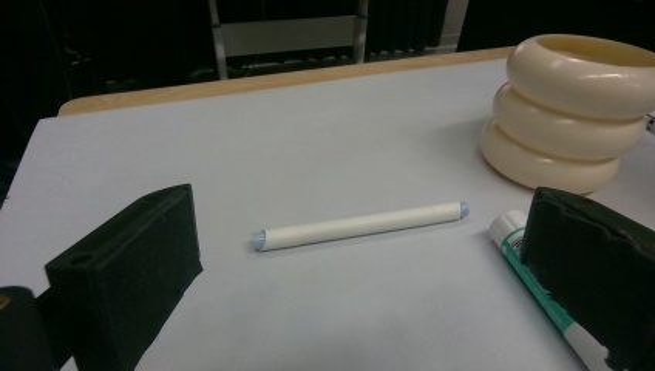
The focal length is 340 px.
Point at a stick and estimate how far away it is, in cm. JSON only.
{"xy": [359, 226], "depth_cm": 22.0}
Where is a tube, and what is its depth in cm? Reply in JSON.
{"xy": [507, 231], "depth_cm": 20.5}
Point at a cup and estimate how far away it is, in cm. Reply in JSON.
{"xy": [567, 108], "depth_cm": 22.3}
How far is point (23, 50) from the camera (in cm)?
109.6
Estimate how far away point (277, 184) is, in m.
0.260
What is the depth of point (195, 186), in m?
0.255
